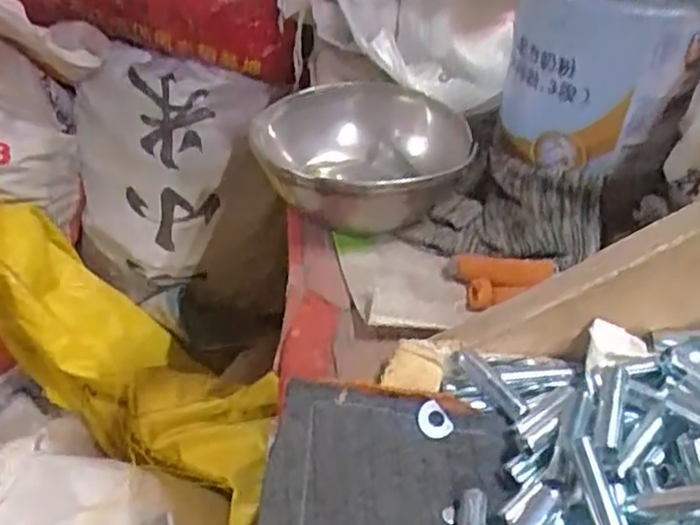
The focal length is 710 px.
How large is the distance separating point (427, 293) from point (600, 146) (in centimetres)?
16.2

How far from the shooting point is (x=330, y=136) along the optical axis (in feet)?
1.836

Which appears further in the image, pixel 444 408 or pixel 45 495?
pixel 45 495

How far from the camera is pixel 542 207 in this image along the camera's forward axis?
512 mm

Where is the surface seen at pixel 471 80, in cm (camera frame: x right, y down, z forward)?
(11.8, -17.8, 69.2)

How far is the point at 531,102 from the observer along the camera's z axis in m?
0.511

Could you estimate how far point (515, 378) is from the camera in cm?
38.3

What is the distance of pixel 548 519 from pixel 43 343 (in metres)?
0.662

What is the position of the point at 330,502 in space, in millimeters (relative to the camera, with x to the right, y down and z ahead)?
(-9, 109, 322)

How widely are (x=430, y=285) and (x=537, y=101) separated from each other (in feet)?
0.522

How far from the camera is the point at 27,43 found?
0.706 m

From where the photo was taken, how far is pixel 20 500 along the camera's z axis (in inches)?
27.90

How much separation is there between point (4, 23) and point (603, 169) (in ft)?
1.860

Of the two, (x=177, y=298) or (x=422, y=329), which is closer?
(x=422, y=329)

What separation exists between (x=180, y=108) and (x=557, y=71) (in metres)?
0.514

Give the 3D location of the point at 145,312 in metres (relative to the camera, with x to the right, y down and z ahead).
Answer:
(-0.269, 0.066, 0.933)

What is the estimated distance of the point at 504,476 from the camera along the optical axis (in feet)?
1.129

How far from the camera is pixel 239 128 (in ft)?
3.122

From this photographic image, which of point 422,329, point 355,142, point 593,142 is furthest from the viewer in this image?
point 355,142

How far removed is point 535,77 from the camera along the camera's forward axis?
1.627 feet

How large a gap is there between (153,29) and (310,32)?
0.186 metres

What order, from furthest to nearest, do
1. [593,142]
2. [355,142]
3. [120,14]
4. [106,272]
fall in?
[106,272] → [120,14] → [355,142] → [593,142]

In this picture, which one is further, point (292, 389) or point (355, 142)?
point (355, 142)
